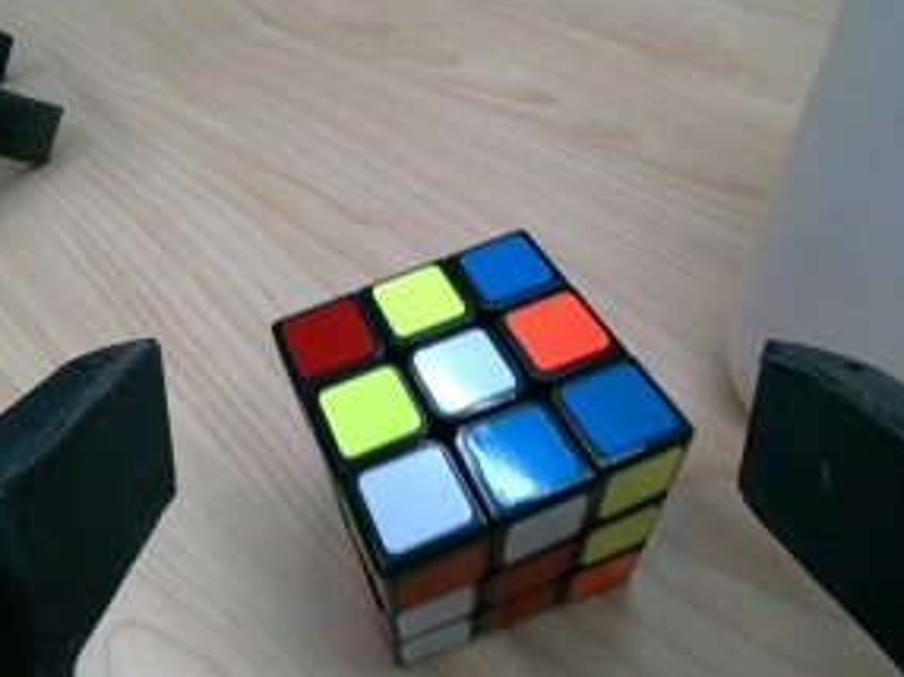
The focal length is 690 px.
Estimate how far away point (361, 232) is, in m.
0.229
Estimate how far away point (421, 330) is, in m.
0.127
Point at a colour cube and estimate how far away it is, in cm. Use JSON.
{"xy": [500, 431], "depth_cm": 11.3}
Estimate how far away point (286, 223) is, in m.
0.236
